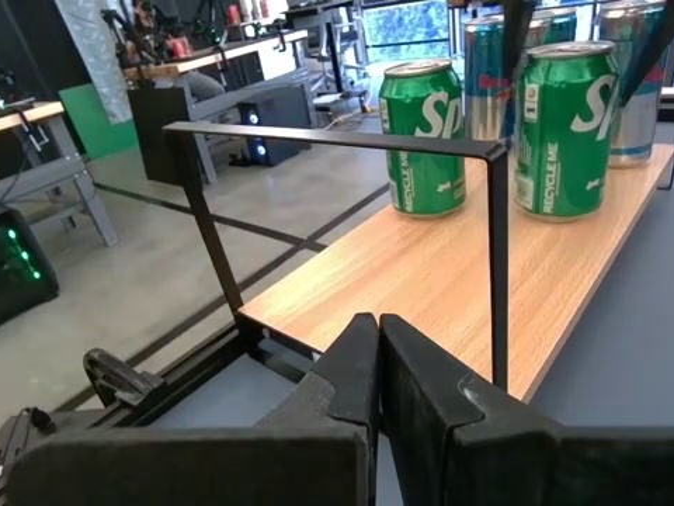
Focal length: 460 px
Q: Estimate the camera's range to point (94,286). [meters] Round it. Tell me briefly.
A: Point (94,286) sits 2.27 m from the camera.
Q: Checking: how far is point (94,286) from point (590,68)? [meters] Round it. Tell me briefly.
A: Going straight from point (94,286) to point (590,68) covers 2.43 m.
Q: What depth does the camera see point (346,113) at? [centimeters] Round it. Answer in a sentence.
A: From where the picture was taken, point (346,113) is about 358 cm away.
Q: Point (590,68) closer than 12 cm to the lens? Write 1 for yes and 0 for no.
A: 0
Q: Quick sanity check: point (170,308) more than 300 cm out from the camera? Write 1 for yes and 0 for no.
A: 0
